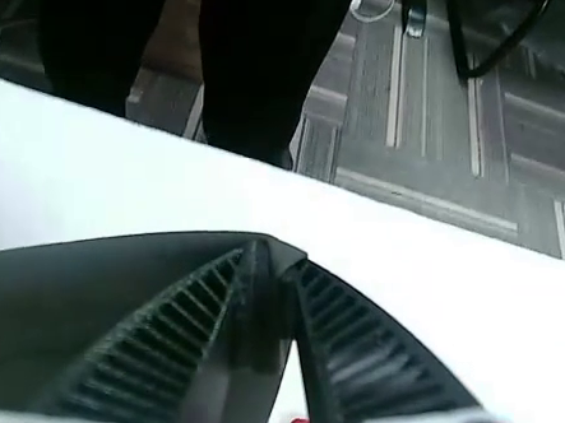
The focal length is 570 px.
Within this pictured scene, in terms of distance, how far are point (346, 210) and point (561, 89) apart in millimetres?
1673

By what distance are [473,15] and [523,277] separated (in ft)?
5.518

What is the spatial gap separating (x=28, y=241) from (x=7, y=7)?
1.396 meters

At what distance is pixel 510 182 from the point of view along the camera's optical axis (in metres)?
1.514

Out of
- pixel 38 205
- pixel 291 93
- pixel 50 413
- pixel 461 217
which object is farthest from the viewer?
pixel 461 217

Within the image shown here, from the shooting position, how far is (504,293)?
390mm

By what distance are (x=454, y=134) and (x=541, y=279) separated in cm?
121.8

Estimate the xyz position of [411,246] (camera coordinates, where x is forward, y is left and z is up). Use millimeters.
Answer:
(390, -88, -24)

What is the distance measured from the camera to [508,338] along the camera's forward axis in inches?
14.67

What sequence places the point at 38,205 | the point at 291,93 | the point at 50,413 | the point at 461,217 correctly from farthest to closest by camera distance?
the point at 461,217 → the point at 291,93 → the point at 38,205 → the point at 50,413

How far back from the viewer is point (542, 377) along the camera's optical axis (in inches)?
14.34

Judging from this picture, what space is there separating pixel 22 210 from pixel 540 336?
1.088 ft

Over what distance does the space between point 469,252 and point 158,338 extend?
1.101 feet

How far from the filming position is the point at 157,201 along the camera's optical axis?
36.0 cm

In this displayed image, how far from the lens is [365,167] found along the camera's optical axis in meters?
1.413

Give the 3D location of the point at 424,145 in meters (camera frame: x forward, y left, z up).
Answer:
(1.504, -0.375, 0.174)

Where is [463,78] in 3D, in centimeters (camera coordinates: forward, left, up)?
(168.7, -54.2, 39.9)

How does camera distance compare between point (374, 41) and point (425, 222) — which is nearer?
point (425, 222)

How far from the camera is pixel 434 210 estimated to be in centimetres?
139.6

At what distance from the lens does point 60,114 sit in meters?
0.376

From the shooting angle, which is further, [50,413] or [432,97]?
[432,97]

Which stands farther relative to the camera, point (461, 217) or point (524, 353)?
point (461, 217)

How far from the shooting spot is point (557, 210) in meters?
1.502
